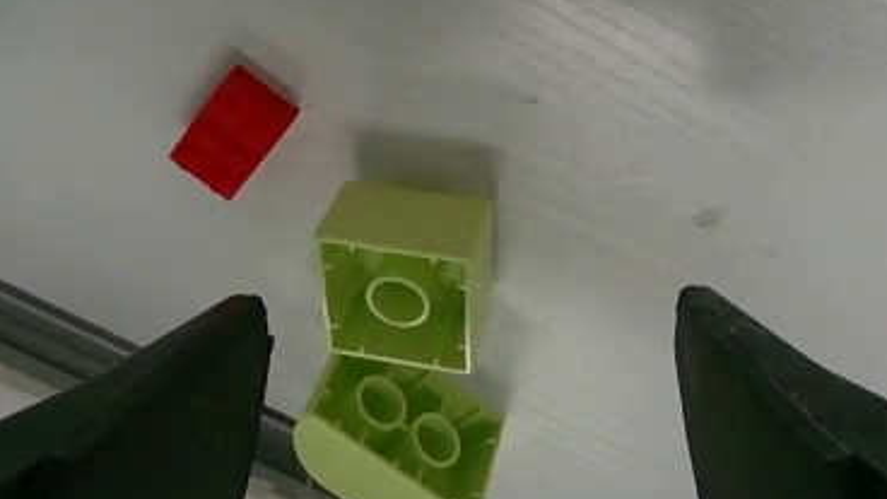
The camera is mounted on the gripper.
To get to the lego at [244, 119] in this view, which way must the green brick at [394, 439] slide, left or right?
Left.
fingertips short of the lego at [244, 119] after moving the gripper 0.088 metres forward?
No.
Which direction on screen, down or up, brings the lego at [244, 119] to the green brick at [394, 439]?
Down.
